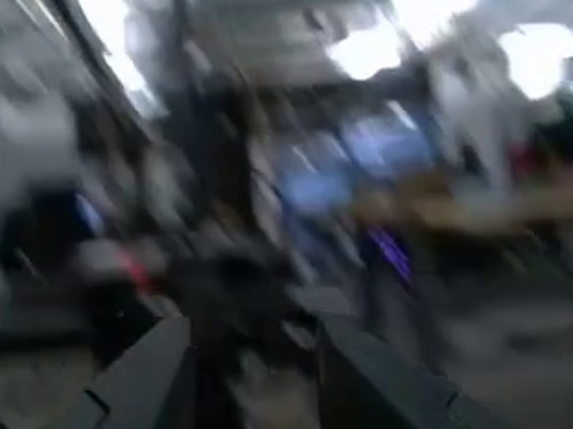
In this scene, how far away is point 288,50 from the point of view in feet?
13.412

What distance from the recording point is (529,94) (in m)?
4.072

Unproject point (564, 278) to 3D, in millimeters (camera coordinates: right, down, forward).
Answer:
(1020, 245, 2409)

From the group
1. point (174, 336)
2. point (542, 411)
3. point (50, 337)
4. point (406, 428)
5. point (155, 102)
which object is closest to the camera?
point (406, 428)

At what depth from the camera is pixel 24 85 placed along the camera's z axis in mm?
4220

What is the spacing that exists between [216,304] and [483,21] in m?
3.962

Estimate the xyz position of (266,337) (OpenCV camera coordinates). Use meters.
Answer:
(-0.020, 0.116, 0.559)

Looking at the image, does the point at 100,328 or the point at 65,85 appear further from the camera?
the point at 65,85

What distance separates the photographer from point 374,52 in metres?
4.131

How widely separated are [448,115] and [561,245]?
5.468ft

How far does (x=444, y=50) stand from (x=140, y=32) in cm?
200.5

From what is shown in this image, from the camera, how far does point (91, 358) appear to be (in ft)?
3.257

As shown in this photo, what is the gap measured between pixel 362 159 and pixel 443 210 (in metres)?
1.914

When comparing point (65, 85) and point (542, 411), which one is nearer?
point (542, 411)

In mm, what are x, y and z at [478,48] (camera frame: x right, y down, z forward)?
(1196, -1055, 4102)

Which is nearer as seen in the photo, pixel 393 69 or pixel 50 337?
pixel 50 337

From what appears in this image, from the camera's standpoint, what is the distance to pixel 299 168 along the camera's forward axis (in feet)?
13.298

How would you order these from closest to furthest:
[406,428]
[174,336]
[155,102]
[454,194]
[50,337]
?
[406,428] → [174,336] → [50,337] → [454,194] → [155,102]

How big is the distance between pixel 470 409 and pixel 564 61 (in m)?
4.462

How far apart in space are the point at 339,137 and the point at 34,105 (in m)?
2.244

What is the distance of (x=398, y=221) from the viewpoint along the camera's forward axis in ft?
7.507

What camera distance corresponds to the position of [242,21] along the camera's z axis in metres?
4.049

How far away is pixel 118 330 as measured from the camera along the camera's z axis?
97.2 cm
